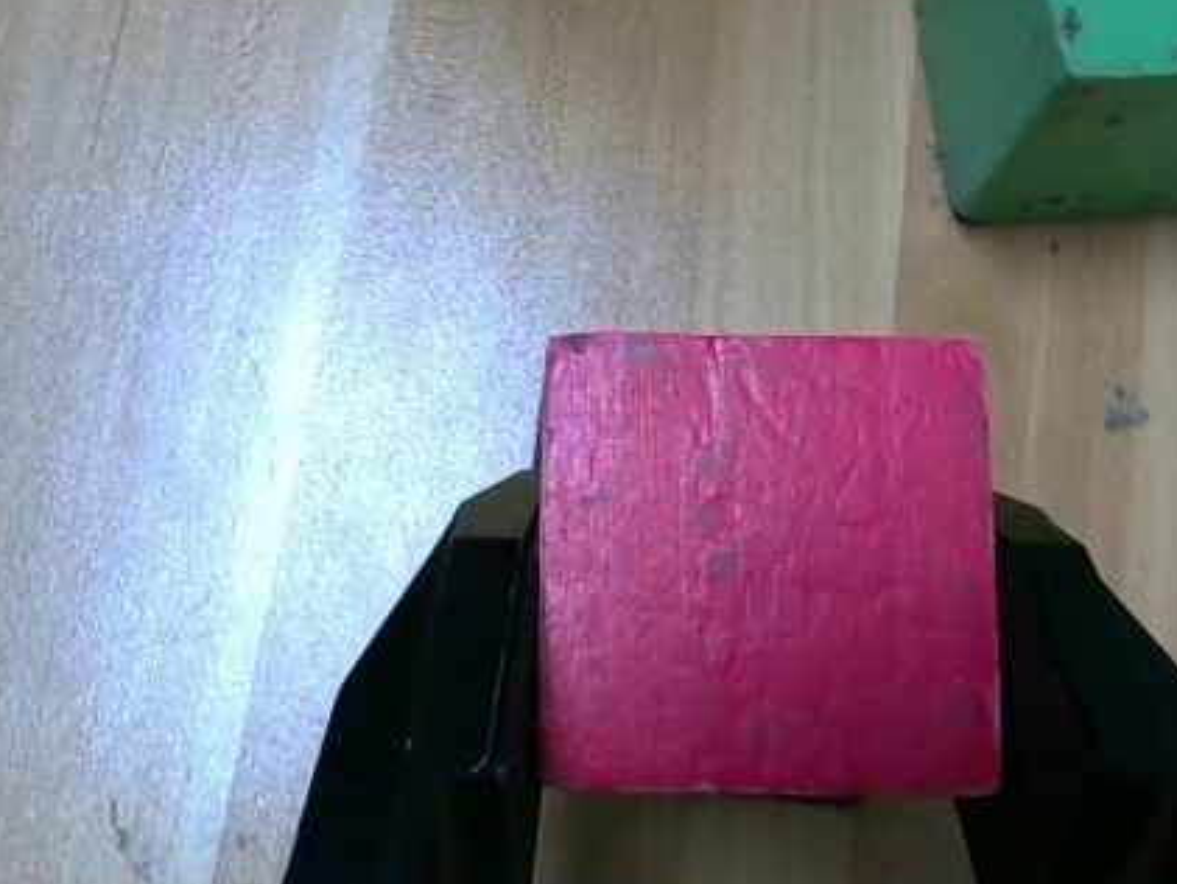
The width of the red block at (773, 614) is 4 centimetres.
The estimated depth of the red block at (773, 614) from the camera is 10 centimetres.
